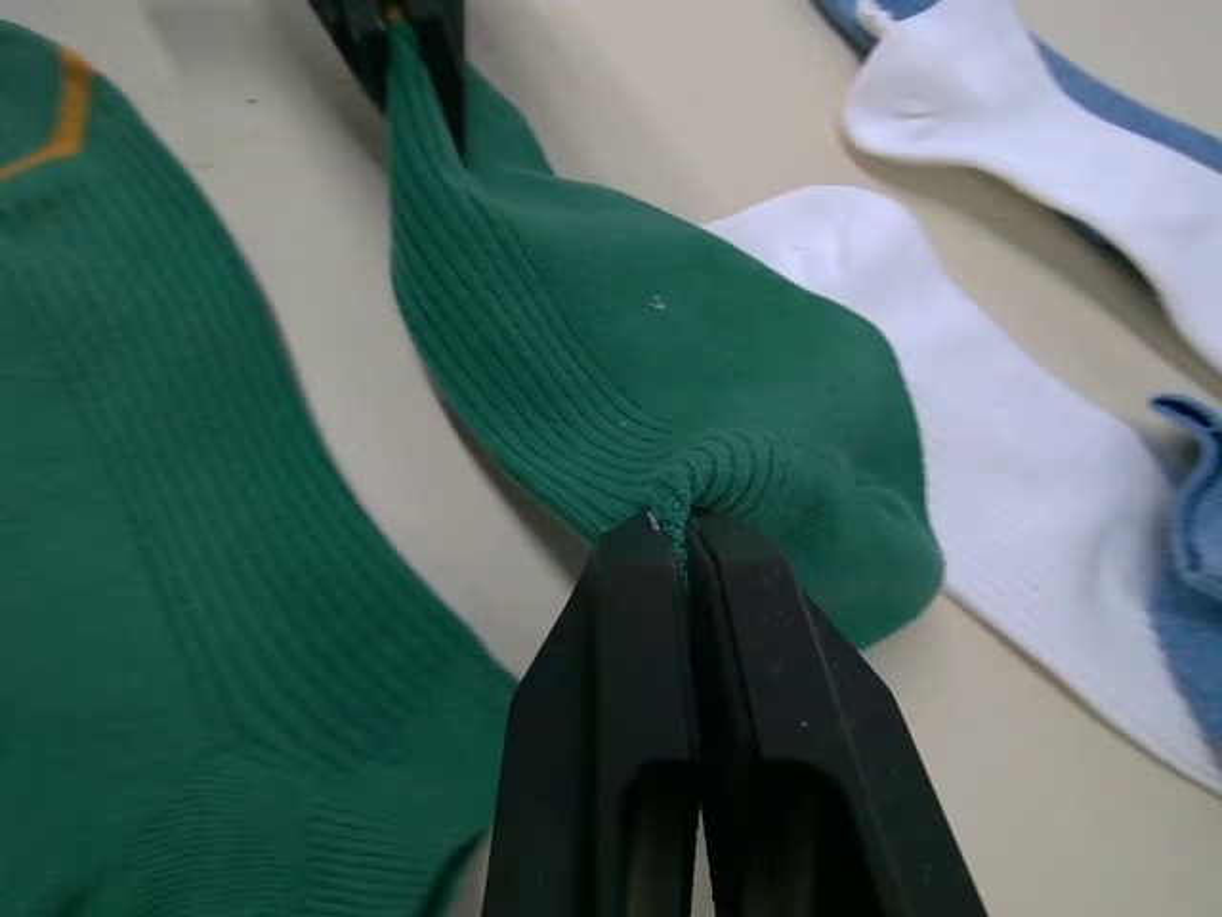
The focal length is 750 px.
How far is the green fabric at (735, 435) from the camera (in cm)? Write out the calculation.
True size ~ 13.3 cm
Edge pixels: (393, 215), (940, 568)
Size in pixels = sqrt((940 - 393)**2 + (568 - 215)**2) = 651 px
Distance from the camera = focal length * true size / size in pixels = 750 * 13.3 / 651 = 15.3 cm
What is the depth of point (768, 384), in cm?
15.5
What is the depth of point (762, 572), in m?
0.074
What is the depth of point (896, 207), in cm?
20.2
